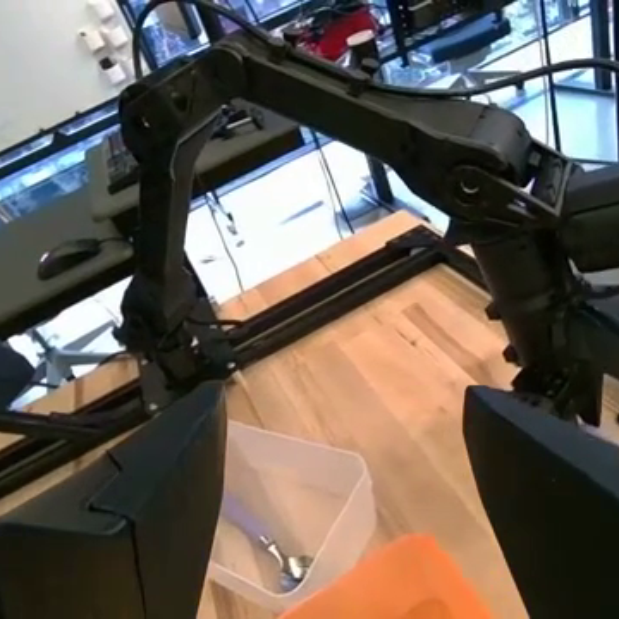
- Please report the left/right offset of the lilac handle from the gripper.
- 0.057 m left
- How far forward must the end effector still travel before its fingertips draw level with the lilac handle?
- around 0.302 m
